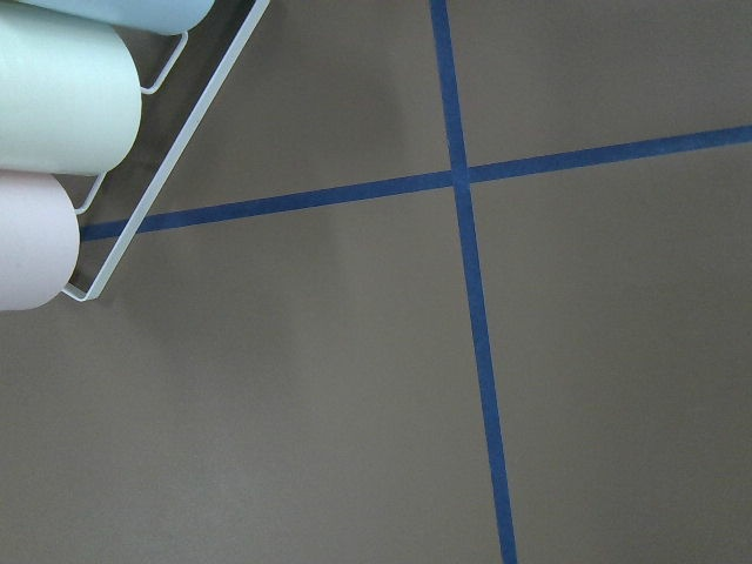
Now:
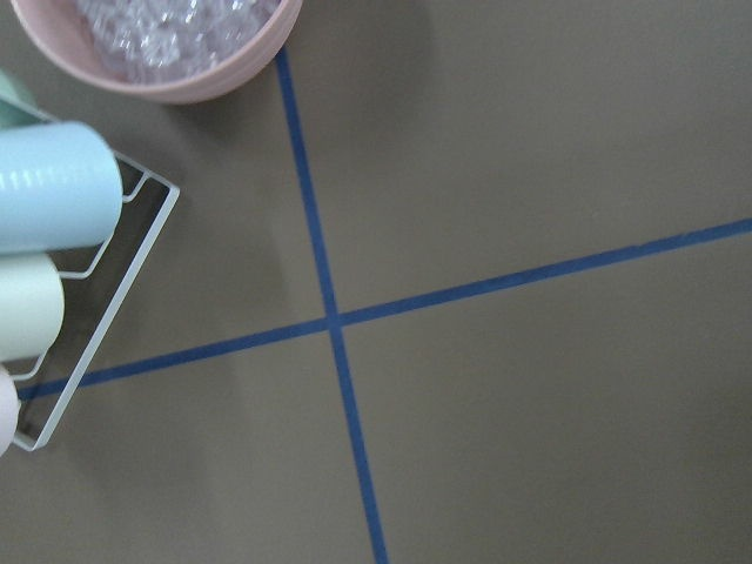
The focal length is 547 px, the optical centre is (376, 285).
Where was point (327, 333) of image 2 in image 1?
[451, 189]
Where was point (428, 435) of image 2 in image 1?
[561, 323]
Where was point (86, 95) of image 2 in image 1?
out of view
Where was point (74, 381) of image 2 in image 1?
[134, 223]
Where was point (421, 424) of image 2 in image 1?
[554, 310]
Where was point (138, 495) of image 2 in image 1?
[207, 364]
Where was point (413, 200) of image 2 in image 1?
[579, 25]
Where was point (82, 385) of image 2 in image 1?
[143, 231]
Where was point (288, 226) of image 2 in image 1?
[413, 47]
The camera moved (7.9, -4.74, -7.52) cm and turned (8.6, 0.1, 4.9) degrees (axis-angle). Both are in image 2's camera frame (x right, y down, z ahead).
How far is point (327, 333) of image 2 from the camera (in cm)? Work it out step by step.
Match in image 1: (451, 189)
Lens distortion: small
Without the rotation = (451, 189) rotated by (-8.6, -0.1, -4.9) degrees = (444, 266)
Shift in x = 444 - 327 = 117 px
Pixels from centre = 444 - 376 = 68 px
Depth = (focal length · move right - pixels from centre · move ahead) / shift = (547 · 7.9 - 68 · (-7.52)) / 117 = (4321.3 - (-511.36)) / 117 = 4832.66 / 117 = 41.3 cm
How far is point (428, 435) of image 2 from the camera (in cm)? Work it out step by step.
Match in image 1: (561, 323)
Lens distortion: small
Without the rotation = (561, 323) rotated by (-8.6, -0.1, -4.9) degrees = (570, 390)
Shift in x = 570 - 428 = 142 px
Pixels from centre = 570 - 376 = 194 px
Depth = (focal length · move right - pixels from centre · move ahead) / shift = (547 · 7.9 - 194 · (-7.52)) / 142 = (4321.3 - (-1458.88)) / 142 = 5780.18 / 142 = 40.7 cm
